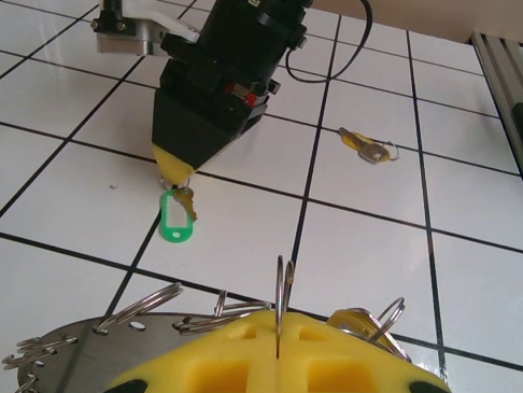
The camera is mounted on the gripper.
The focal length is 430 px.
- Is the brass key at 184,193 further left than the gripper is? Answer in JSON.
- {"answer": true}
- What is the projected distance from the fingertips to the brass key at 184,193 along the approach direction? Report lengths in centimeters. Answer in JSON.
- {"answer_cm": 21.4}
